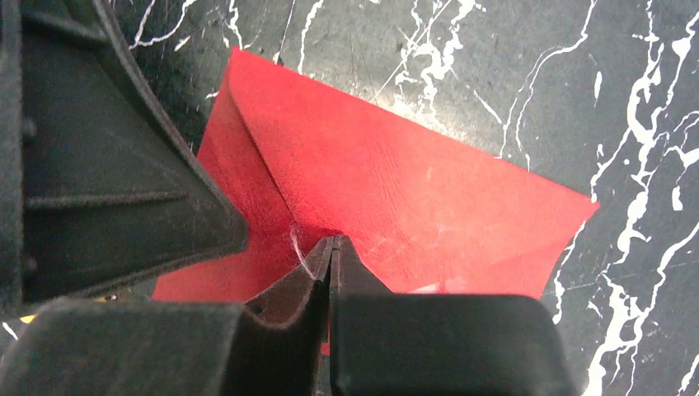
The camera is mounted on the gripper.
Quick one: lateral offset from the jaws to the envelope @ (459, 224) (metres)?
Approximately 0.056 metres to the right.
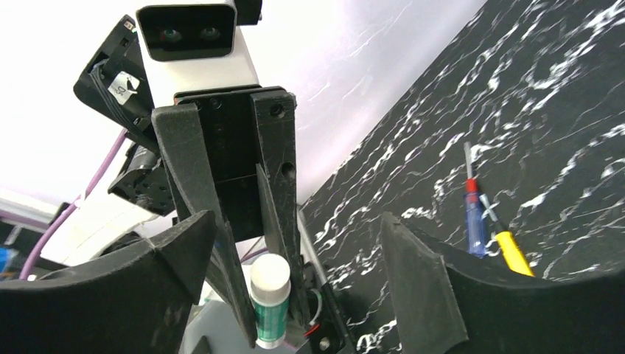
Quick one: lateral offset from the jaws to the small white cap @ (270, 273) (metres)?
Approximately 0.012 metres to the left.
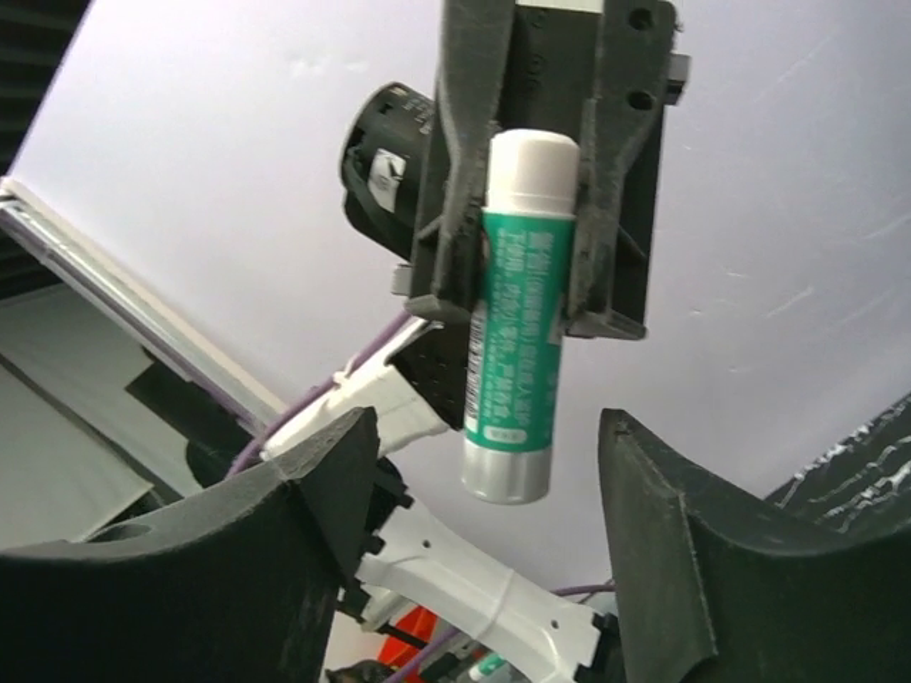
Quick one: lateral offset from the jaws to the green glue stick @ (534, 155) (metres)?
Approximately 0.012 metres to the right.
